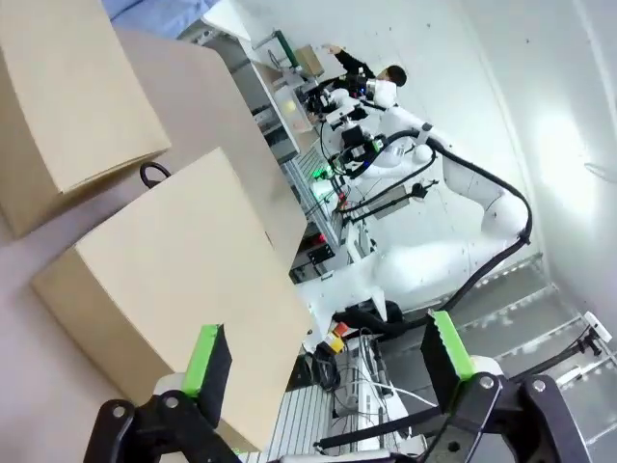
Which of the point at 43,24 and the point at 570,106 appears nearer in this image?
the point at 43,24

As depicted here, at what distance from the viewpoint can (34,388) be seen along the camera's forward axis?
188 millimetres

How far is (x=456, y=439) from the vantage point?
0.225ft

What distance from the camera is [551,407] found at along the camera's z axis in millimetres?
73

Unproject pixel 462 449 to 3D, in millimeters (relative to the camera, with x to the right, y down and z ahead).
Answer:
(36, 49, 65)

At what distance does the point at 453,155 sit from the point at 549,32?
1672 mm

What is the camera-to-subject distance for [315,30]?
2.831m

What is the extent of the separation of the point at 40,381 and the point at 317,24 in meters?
3.339

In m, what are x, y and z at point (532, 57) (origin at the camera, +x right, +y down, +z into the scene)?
(1.565, -1.250, 1.855)

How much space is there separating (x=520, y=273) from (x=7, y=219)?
406.6 centimetres

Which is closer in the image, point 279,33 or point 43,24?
point 43,24

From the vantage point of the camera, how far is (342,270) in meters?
0.939

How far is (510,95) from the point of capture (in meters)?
2.404

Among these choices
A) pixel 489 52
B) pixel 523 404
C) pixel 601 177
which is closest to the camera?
pixel 523 404

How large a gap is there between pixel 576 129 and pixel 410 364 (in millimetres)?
2549

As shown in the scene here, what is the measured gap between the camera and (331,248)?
2062mm

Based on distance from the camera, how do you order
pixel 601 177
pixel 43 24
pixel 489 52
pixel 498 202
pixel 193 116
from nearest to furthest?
pixel 43 24
pixel 193 116
pixel 498 202
pixel 601 177
pixel 489 52

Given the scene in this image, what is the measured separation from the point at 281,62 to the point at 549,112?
1.929 m

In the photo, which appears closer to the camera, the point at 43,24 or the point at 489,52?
the point at 43,24

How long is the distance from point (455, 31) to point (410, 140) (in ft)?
7.903

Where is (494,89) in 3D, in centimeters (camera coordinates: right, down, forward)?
(165.2, -131.1, 262.0)

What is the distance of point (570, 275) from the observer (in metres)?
2.429

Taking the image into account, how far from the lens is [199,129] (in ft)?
2.034
